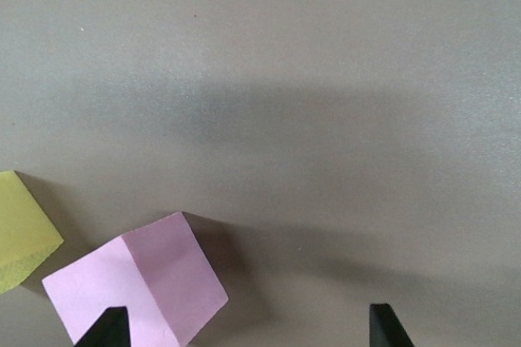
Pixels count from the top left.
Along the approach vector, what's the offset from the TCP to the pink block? 4.3 centimeters
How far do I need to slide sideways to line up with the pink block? left: 5.1 centimeters
